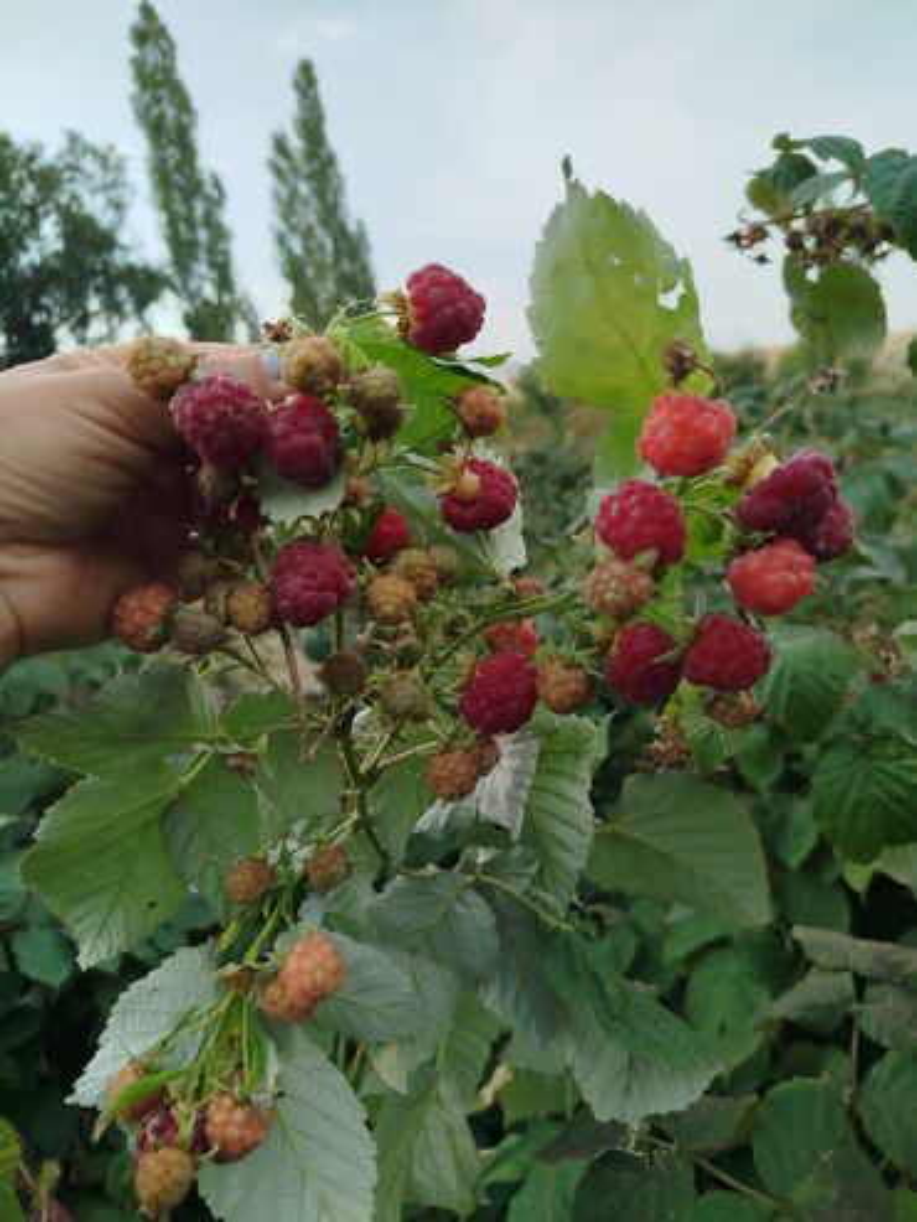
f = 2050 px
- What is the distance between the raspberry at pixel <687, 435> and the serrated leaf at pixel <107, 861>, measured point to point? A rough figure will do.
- 170 mm
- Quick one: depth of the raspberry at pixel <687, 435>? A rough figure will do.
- 420 mm
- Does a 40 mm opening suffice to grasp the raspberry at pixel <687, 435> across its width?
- yes
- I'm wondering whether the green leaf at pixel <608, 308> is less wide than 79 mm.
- yes
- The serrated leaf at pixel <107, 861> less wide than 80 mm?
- yes
